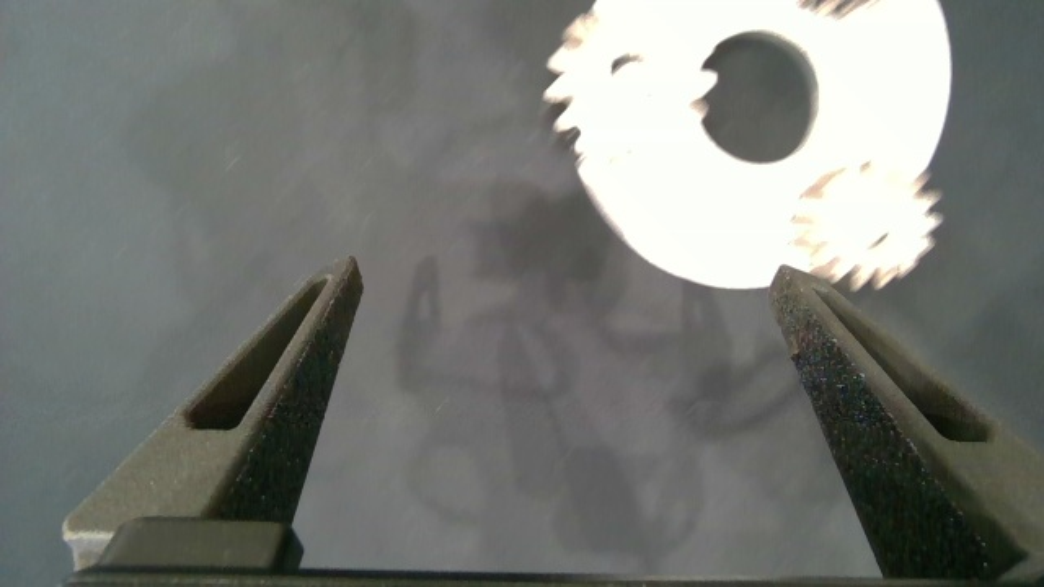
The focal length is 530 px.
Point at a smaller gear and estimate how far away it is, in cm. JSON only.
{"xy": [868, 220], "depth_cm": 17.8}
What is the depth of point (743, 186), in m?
0.205
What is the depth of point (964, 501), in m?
0.068
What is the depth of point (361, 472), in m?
0.224
